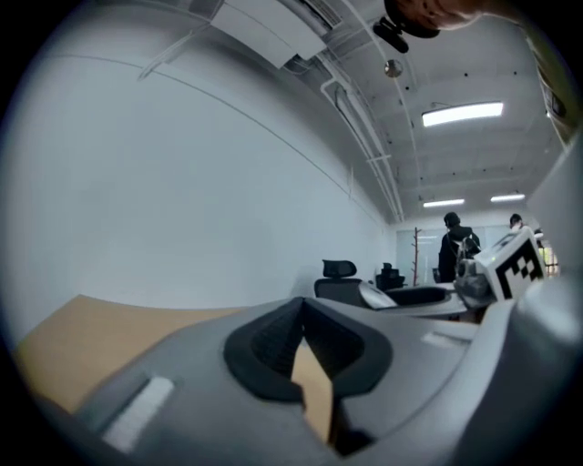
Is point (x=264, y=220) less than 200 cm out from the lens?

yes

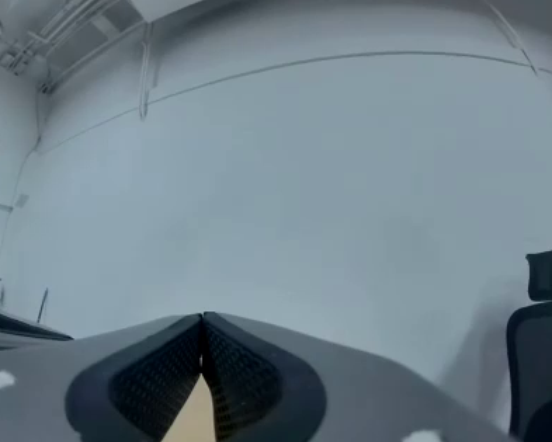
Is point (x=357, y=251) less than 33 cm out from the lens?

no

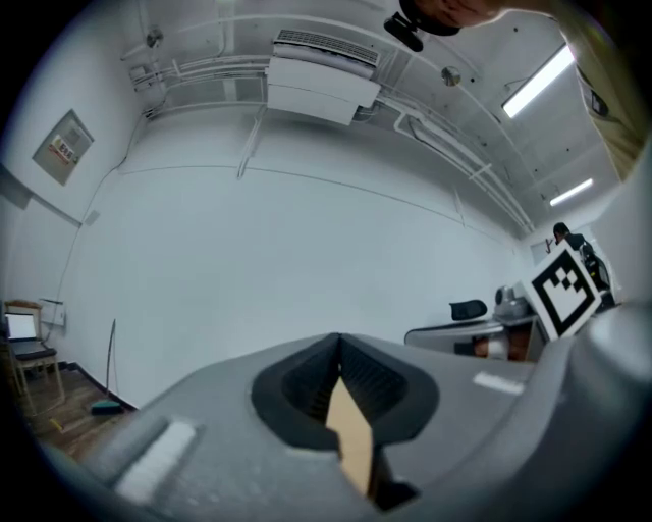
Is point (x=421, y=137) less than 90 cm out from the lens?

no

